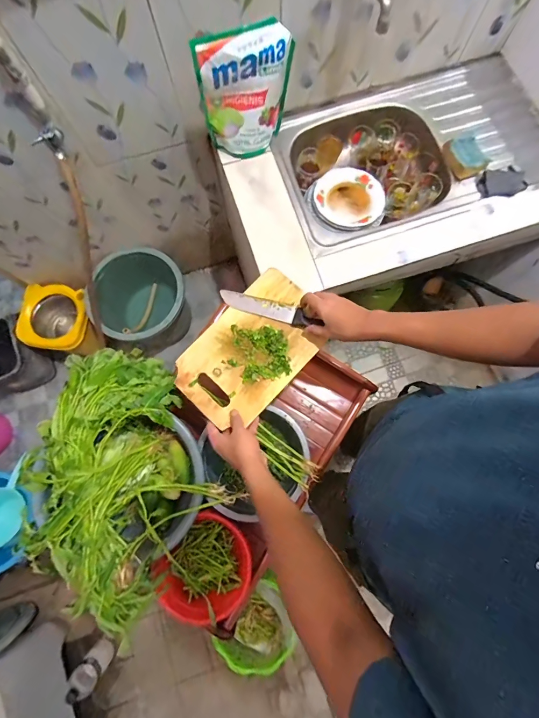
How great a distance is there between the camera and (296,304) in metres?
0.634

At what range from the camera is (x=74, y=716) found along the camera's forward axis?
3.433 ft

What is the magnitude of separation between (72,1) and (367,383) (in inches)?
35.15

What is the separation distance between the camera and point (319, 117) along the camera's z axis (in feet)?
2.817

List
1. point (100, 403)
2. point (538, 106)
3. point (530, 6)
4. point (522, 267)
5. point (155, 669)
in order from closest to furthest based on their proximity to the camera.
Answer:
point (100, 403) → point (530, 6) → point (538, 106) → point (522, 267) → point (155, 669)

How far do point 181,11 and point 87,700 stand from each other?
73.89 inches

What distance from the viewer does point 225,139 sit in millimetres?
811

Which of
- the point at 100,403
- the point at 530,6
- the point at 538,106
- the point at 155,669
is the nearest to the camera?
the point at 100,403

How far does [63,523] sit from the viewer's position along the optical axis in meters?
0.579

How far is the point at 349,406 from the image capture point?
809 millimetres

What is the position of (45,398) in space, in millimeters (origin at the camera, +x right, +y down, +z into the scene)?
(-926, 163, 1388)

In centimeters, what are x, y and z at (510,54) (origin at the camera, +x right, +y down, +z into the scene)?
(59.9, -75.8, 83.5)

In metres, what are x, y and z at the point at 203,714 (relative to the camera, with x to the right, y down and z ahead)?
(-0.233, 1.247, 1.177)

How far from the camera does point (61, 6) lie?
565mm

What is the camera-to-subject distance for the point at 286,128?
84.3 centimetres

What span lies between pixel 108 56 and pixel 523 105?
3.297ft

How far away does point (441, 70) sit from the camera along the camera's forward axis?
88.1 cm

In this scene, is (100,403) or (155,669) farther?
(155,669)

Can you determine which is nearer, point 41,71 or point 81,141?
point 41,71

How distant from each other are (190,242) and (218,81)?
0.659m

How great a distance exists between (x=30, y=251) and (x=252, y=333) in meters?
0.930

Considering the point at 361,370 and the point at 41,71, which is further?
the point at 361,370

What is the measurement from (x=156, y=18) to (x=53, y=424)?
0.770 meters
